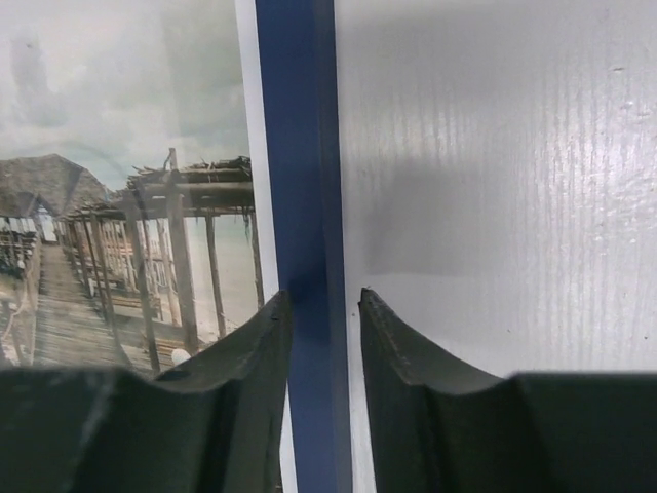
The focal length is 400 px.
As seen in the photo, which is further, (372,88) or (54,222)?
(54,222)

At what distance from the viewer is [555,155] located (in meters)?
0.12

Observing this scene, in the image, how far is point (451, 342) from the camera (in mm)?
152

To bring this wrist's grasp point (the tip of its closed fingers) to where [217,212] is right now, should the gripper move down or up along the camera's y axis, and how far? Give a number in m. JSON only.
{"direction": "up", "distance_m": 0.032}

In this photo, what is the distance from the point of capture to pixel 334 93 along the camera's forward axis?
0.14 m

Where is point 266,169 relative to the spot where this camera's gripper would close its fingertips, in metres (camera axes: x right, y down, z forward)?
(-0.022, -0.047, 0.004)

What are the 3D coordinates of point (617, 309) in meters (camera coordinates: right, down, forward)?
(0.095, 0.021, 0.128)

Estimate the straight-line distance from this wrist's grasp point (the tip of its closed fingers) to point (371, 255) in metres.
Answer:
0.02

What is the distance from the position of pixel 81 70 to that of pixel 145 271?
0.305ft

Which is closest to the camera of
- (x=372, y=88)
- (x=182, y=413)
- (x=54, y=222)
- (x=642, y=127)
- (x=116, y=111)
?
(x=182, y=413)

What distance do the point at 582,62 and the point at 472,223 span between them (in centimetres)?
5.8

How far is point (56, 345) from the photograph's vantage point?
0.726 feet

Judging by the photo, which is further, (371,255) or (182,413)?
(371,255)

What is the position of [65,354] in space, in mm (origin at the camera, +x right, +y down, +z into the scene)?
(-145, 60, 220)

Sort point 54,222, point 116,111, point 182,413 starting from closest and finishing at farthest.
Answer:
point 182,413 → point 116,111 → point 54,222

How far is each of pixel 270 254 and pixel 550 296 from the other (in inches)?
4.08

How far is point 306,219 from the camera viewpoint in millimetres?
139

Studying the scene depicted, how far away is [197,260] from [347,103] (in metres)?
0.09

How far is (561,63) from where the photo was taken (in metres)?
0.12

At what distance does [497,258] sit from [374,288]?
46mm

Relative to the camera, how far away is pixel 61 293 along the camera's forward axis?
0.691 feet

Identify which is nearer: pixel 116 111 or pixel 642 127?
pixel 642 127

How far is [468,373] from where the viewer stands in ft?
0.24

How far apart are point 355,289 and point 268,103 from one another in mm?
76

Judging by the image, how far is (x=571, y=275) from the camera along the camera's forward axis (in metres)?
0.13

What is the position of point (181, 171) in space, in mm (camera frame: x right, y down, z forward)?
(-62, -32, 169)

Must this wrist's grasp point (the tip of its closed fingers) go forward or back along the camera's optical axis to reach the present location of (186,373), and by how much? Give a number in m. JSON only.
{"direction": "back", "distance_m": 0.075}
